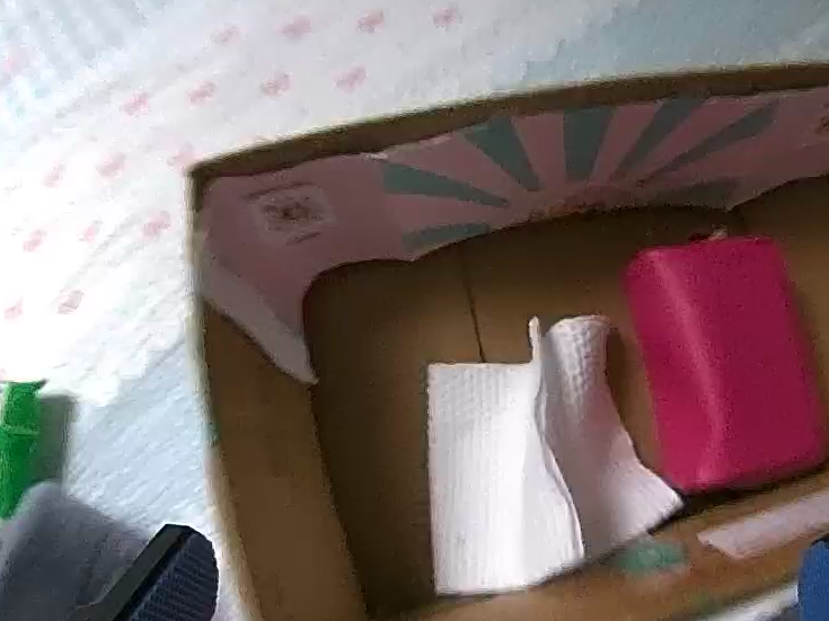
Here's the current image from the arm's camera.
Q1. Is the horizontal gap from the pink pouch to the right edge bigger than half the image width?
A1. no

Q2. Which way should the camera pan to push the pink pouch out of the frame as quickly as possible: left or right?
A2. left

